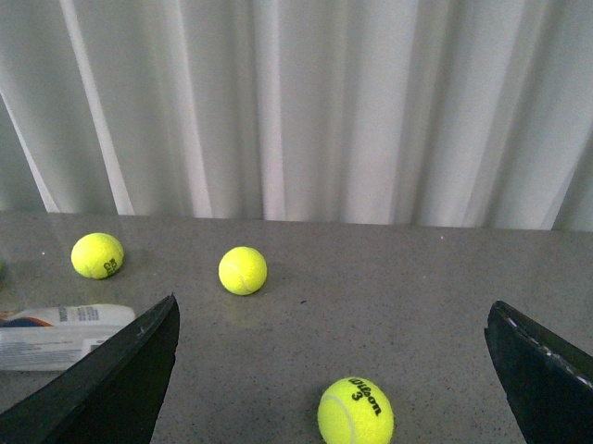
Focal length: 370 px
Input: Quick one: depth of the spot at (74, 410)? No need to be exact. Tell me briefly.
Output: Estimated at 0.06 metres.
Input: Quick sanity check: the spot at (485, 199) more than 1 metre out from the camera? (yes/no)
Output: No.
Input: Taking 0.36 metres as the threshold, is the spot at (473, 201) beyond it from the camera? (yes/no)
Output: Yes.
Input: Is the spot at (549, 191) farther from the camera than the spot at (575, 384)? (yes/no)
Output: Yes.
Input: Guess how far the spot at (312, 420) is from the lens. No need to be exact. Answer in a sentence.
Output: I'd say 0.36 metres.
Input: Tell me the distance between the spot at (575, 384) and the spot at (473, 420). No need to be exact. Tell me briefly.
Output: About 0.35 metres apart.
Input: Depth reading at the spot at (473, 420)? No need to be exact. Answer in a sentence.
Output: That's 0.36 metres.
